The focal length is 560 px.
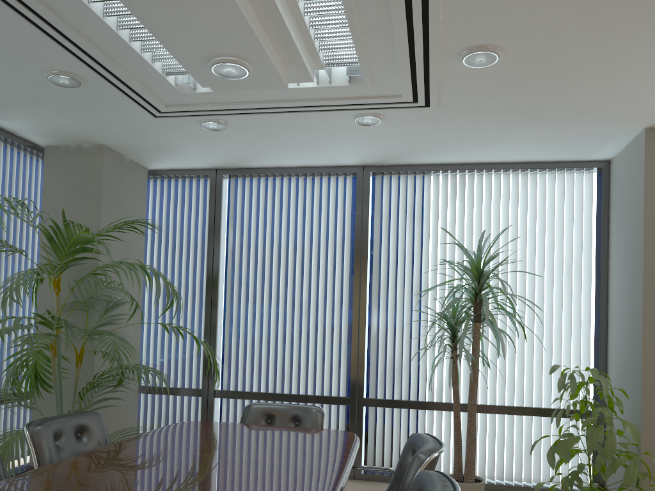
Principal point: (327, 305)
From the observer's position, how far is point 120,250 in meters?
5.39

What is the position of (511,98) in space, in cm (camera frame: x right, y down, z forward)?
(124, -140, 379)

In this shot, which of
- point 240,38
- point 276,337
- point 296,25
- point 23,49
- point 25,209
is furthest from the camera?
point 276,337

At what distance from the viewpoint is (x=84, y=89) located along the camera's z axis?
387 centimetres

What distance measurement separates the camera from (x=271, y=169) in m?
5.67

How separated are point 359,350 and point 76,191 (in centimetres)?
299

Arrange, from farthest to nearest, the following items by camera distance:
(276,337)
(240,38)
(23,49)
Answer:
(276,337) > (23,49) > (240,38)

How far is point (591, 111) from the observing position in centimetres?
398

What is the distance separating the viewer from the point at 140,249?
575 centimetres

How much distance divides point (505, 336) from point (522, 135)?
1653mm

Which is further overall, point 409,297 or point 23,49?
point 409,297

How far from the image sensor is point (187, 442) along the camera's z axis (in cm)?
336

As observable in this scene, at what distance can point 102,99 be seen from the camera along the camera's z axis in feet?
13.2

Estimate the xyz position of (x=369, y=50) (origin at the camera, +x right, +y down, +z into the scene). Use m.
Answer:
(0.24, -1.45, 3.20)

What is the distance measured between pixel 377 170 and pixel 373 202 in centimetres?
33

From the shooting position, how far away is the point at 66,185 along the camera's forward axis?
514 cm

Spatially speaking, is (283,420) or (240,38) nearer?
(240,38)

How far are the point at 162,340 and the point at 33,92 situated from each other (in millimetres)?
2775

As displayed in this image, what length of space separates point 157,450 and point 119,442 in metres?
0.32

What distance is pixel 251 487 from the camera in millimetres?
2493

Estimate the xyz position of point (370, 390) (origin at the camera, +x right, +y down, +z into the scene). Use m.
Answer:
(0.42, 0.83, 5.54)

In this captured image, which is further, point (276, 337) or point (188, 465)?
point (276, 337)

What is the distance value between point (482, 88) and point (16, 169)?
4.11 m
